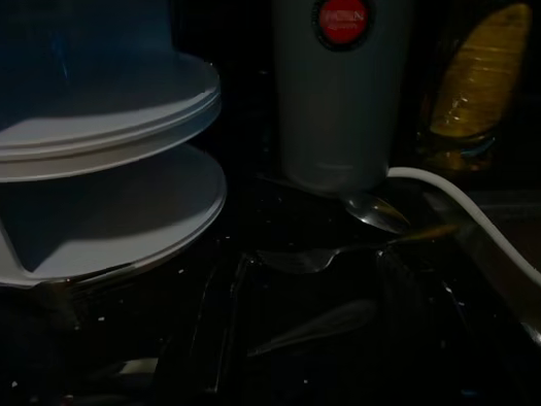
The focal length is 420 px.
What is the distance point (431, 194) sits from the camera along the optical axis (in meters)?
0.424

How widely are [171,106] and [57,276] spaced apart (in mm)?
139

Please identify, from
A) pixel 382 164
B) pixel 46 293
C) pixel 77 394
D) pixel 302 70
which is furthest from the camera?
pixel 382 164

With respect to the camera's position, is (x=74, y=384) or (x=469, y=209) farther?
(x=469, y=209)

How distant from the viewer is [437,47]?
40.7 centimetres

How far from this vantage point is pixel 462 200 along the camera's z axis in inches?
16.15

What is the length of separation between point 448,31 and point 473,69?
4.6cm

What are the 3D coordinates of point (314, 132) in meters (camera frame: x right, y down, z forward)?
(0.039, -0.063, 0.373)

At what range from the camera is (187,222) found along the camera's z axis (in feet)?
1.112

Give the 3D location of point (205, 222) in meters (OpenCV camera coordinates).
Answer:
(-0.053, 0.016, 0.342)

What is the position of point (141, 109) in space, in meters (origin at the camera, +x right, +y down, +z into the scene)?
(-0.085, -0.061, 0.278)

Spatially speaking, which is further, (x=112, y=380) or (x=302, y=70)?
(x=302, y=70)

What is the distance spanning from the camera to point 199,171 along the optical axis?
402 millimetres

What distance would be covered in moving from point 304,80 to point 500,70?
0.681ft

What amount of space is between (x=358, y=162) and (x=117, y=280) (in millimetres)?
229

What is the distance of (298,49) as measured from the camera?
1.109 ft

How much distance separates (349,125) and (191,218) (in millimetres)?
157

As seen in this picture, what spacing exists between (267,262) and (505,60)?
0.306m

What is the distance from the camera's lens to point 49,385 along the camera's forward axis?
0.236m

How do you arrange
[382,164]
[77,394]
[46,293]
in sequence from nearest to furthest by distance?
[77,394]
[46,293]
[382,164]

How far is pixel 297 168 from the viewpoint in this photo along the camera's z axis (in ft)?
1.321

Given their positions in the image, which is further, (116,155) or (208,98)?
(208,98)

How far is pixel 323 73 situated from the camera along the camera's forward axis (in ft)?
1.115
